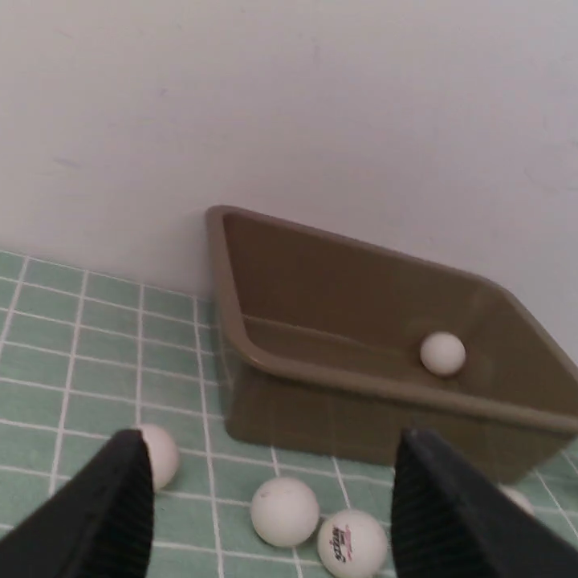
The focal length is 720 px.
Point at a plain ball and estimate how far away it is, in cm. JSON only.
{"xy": [285, 506], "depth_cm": 41.7}
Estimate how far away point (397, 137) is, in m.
0.603
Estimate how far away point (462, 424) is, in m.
0.492
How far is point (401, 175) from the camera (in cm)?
62.4
